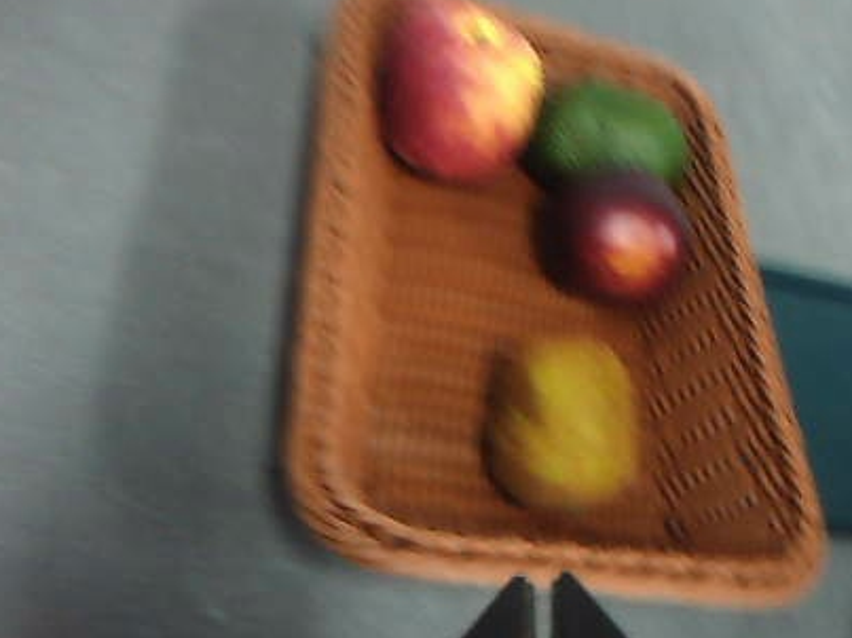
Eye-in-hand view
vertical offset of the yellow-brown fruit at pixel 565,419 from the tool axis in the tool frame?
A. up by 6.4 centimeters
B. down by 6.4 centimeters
B. down by 6.4 centimeters
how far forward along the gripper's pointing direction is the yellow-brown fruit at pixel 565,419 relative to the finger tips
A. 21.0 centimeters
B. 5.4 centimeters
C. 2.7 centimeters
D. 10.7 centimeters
A. 21.0 centimeters
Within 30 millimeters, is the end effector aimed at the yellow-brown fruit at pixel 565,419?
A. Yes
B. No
B. No
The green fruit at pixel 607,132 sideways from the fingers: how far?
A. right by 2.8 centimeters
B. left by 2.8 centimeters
A. right by 2.8 centimeters
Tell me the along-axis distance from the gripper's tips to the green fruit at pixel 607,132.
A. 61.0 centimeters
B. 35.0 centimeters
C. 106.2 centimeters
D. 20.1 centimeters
B. 35.0 centimeters
